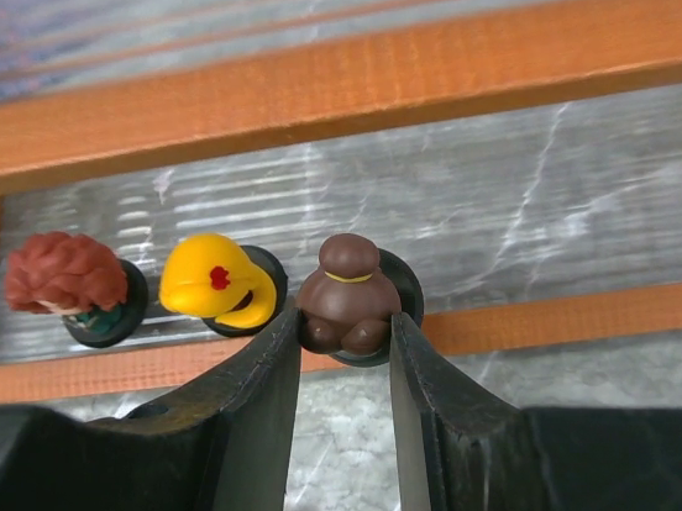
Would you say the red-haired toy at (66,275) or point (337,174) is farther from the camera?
Point (337,174).
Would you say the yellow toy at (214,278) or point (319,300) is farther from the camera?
The yellow toy at (214,278).
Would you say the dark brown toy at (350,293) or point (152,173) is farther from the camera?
Point (152,173).
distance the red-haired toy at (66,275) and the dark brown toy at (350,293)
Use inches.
Around 5.3 inches.
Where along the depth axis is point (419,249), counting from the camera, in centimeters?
Around 25.5 centimeters.
